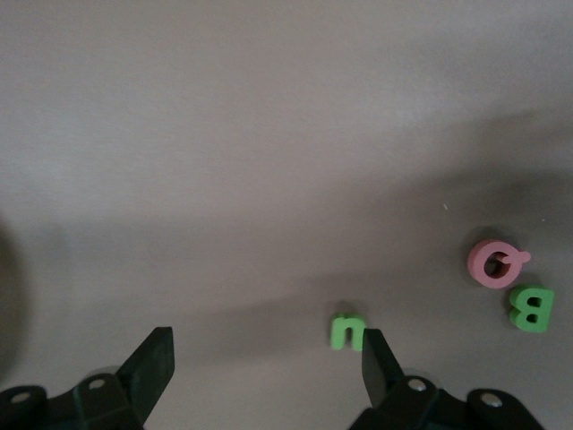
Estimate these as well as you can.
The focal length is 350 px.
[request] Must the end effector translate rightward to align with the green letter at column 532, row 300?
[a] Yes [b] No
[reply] a
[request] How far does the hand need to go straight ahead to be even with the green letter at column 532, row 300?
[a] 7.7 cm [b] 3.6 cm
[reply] a
